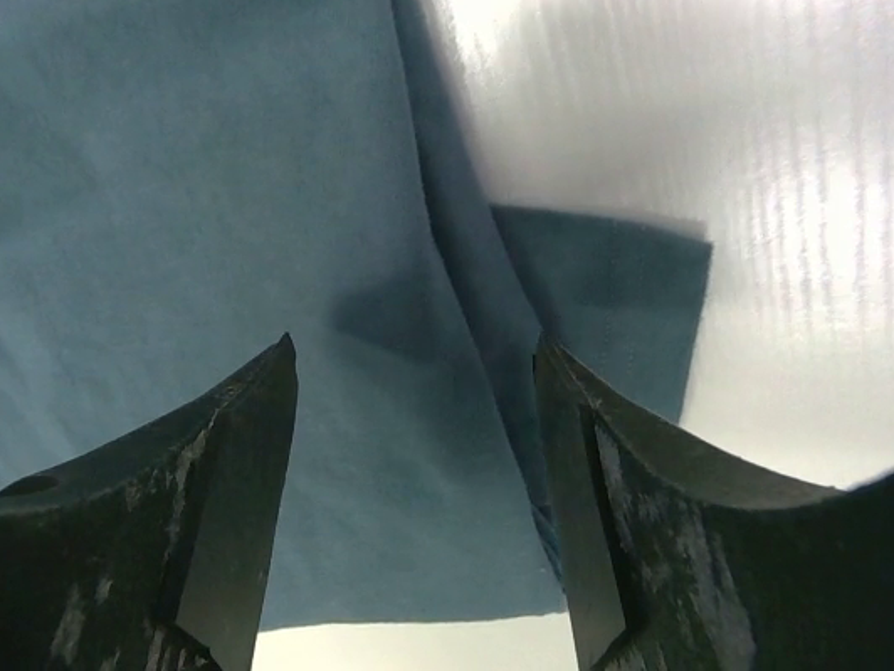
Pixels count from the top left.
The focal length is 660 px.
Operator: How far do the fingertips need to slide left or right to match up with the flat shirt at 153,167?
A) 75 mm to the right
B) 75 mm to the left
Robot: B
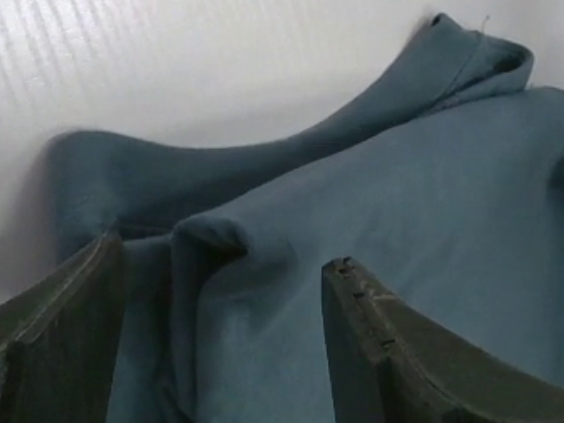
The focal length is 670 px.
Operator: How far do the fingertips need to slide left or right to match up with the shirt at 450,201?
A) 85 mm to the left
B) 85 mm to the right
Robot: B
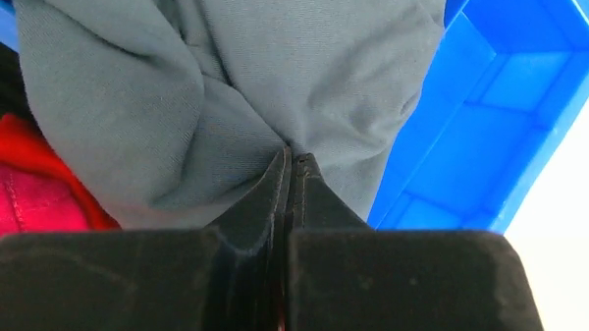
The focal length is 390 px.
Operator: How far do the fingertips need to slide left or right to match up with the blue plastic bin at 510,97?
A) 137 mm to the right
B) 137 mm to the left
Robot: A
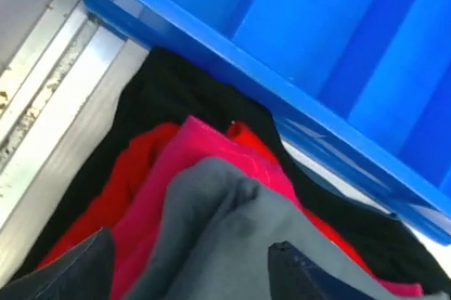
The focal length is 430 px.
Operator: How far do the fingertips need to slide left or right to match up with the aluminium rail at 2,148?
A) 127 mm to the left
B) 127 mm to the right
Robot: A
